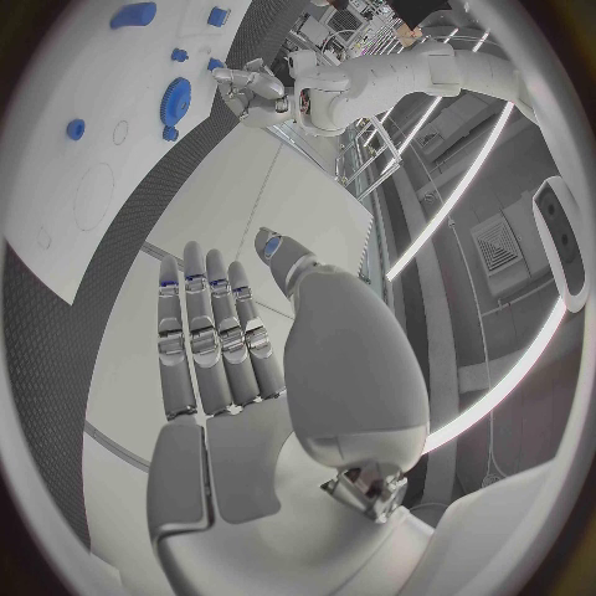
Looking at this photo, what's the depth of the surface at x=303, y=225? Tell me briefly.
The depth is 100.4 cm.
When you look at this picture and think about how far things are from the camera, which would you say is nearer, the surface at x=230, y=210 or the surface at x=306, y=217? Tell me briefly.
It's the surface at x=230, y=210.
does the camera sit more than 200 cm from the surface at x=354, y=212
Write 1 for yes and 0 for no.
0
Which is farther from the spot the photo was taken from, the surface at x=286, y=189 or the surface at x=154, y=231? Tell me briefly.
The surface at x=286, y=189 is the more distant one.
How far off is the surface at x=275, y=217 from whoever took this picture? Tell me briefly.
Around 92.7 cm.
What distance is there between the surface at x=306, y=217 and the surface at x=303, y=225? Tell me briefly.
I get 4.4 cm.
